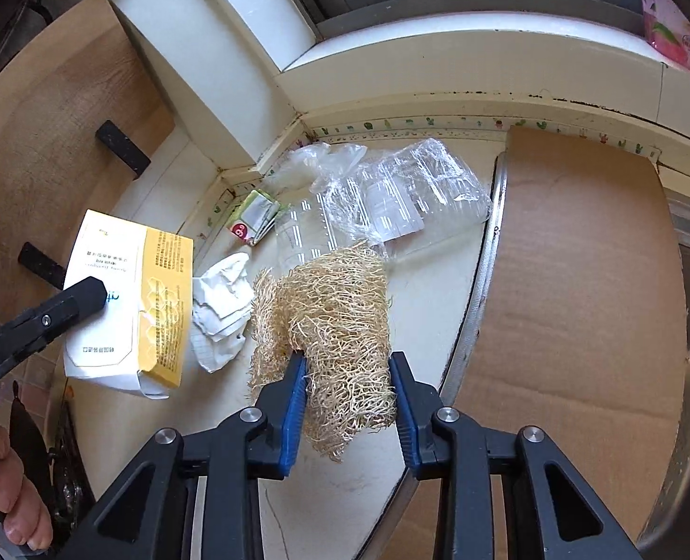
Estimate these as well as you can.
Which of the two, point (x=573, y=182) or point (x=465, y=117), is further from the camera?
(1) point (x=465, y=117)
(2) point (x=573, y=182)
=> (1) point (x=465, y=117)
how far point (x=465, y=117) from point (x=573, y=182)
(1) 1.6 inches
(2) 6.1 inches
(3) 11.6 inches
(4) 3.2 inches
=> (2) 6.1 inches
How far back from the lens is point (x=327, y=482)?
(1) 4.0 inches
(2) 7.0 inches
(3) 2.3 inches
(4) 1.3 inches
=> (2) 7.0 inches
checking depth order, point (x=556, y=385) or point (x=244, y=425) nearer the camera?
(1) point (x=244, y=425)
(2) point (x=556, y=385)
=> (1) point (x=244, y=425)
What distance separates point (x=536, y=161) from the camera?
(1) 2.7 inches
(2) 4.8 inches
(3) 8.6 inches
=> (3) 8.6 inches
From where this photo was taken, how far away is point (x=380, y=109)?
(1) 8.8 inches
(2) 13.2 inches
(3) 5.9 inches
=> (2) 13.2 inches
